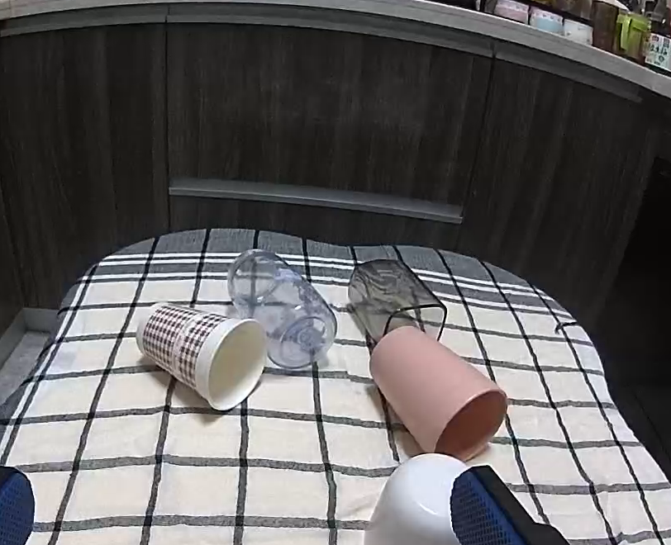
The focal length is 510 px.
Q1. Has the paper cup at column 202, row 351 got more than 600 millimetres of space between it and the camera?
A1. no

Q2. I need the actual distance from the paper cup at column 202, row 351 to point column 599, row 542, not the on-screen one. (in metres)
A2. 0.340 metres

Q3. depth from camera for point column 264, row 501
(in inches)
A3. 12.3 inches

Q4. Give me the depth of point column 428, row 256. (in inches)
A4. 26.6 inches

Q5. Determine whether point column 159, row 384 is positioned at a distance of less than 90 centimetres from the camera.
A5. yes

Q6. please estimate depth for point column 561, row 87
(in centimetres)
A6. 88.8 centimetres

